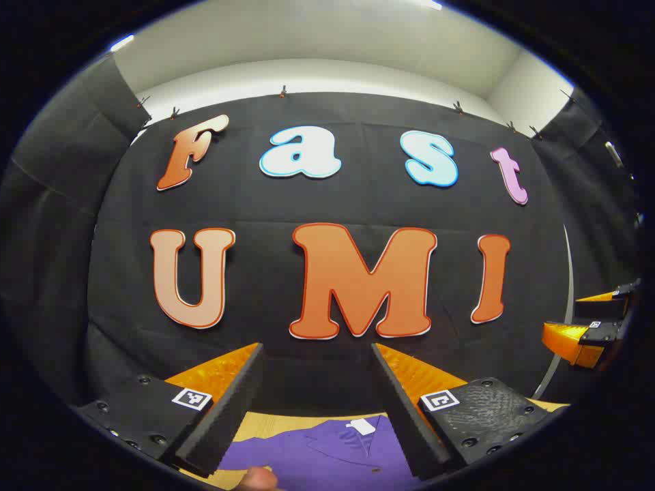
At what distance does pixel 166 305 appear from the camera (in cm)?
48.9

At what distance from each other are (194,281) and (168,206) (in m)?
0.28

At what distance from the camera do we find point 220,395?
68mm

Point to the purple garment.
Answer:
(331, 453)

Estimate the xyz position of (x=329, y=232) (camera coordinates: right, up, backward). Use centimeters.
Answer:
(0.4, 3.7, -52.6)

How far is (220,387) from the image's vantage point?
7.6 centimetres

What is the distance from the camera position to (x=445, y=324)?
0.51 meters

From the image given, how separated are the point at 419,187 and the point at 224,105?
2.524ft

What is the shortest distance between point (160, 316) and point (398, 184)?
82.9 centimetres

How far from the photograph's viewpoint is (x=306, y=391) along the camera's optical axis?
49.2cm

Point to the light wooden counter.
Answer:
(269,423)

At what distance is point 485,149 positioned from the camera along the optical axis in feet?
2.01

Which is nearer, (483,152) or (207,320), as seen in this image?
(207,320)

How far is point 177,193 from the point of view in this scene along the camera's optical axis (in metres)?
0.54

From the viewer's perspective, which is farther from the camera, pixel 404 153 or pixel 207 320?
pixel 404 153

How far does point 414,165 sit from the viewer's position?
573 millimetres

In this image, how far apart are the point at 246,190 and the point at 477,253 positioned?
2.280ft

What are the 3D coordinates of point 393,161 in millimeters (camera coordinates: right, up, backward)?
(193, 276, -572)
